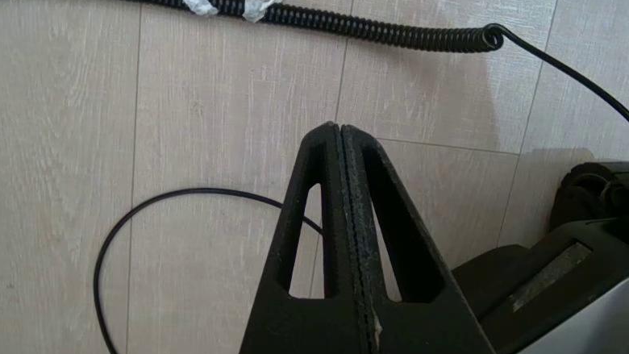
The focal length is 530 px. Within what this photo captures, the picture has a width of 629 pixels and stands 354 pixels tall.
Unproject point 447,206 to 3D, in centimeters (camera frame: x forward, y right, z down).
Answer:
(58.8, 14.6, 3.3)

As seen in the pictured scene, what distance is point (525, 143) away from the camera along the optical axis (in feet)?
1.88

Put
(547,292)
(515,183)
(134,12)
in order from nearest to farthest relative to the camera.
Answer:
1. (547,292)
2. (134,12)
3. (515,183)

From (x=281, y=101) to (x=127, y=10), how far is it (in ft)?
0.57

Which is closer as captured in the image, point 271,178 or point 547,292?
point 547,292

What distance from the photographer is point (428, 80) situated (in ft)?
1.79

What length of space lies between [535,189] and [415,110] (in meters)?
0.17

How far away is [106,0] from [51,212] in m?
0.24

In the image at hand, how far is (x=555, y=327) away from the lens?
13.64 inches

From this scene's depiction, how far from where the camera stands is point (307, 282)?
0.60m

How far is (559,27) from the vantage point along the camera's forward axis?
539mm

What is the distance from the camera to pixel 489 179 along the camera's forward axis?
0.58m

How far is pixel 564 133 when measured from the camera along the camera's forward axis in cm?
57.2

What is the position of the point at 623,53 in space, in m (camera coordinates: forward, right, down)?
(0.551, 0.320, -0.128)

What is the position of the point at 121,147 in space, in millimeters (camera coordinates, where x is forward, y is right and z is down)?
(545, -204, -32)

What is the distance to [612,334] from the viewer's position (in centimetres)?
35.2

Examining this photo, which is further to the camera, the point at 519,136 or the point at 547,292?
the point at 519,136

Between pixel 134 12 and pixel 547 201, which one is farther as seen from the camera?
pixel 547 201

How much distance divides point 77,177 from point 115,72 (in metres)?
0.12

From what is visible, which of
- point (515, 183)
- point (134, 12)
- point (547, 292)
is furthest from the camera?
point (515, 183)

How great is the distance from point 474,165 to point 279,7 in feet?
0.88

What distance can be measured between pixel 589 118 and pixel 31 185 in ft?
1.98

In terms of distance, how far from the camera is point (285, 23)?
0.51 m
